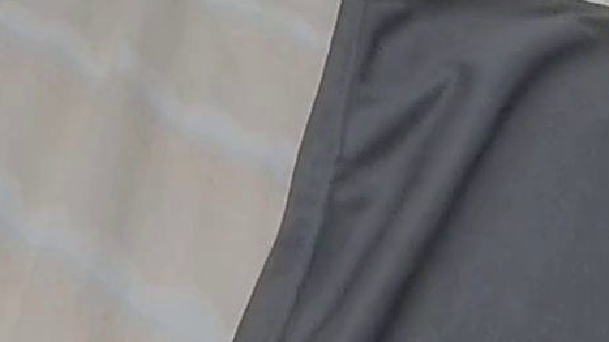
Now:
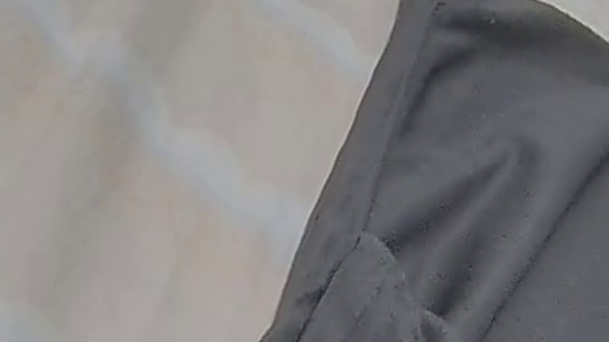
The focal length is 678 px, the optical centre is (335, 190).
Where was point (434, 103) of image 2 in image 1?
[383, 55]
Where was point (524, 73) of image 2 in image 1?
[457, 20]
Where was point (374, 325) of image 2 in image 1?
[361, 210]
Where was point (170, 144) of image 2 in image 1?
[182, 118]
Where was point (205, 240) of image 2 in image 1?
[222, 177]
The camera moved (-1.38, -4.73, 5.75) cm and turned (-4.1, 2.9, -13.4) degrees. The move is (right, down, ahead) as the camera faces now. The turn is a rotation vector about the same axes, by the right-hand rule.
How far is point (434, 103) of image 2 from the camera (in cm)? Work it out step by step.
In image 1: (383, 55)
Lens distortion: small
Without the rotation = (383, 55) rotated by (4.1, -2.9, 13.4) degrees = (385, 16)
Parallax in y = 16 - 103 = -87 px
Pixels from centre = 16 - 190 = -174 px
Depth = (focal length * move down - pixels from centre * move ahead) / parallax = (678 * (-4.73) - (-174) * 5.75) / (-87) = (-3206.94 - (-1000.5)) / (-87) = -2206.44 / (-87) = 25.4 cm
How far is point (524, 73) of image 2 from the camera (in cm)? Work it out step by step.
In image 1: (457, 20)
Lens distortion: small
Without the rotation = (457, 20) rotated by (4.1, -2.9, 13.4) degrees = (466, -1)
Parallax in y = -1 - 73 = -74 px
Pixels from centre = -1 - 190 = -191 px
Depth = (focal length * move down - pixels from centre * move ahead) / parallax = (678 * (-4.73) - (-191) * 5.75) / (-74) = (-3206.94 - (-1098.25)) / (-74) = -2108.69 / (-74) = 28.5 cm
